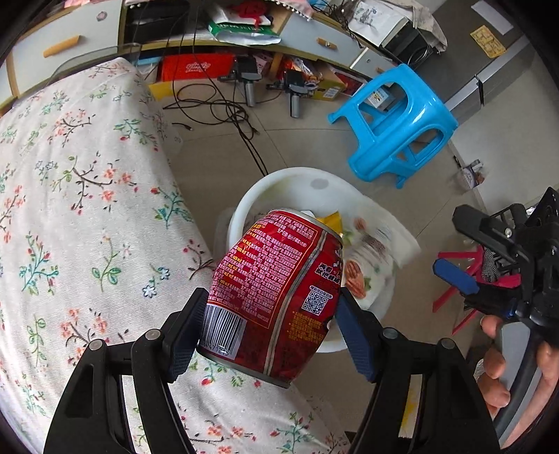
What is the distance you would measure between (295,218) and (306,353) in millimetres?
66

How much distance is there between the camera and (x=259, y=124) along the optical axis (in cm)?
64.1

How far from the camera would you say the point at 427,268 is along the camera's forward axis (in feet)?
2.73

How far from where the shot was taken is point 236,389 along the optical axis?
11.3 centimetres

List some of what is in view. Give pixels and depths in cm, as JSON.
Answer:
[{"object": "red drink can", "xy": [275, 300], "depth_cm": 9.2}, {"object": "blue plastic stool", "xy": [402, 122], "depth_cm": 57.7}, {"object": "white basin", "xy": [280, 184], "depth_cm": 20.9}]

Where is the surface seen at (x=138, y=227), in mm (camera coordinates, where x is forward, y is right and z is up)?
(127, -93, 5)

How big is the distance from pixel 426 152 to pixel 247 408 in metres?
1.10

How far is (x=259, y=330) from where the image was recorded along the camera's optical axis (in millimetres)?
85

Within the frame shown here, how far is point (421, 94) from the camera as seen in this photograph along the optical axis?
0.49m

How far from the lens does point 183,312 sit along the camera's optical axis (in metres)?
0.08

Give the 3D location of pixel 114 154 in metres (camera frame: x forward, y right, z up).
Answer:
(0.133, -0.133, 0.067)

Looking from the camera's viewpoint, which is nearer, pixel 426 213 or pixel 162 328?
pixel 162 328

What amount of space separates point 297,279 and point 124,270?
10.9 centimetres

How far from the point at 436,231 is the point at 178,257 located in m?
1.34

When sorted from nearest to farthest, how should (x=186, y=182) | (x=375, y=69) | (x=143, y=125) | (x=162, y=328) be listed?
(x=162, y=328), (x=143, y=125), (x=186, y=182), (x=375, y=69)

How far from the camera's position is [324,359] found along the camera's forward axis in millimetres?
456

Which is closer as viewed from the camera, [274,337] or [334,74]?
[274,337]

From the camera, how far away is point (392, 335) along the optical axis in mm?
68
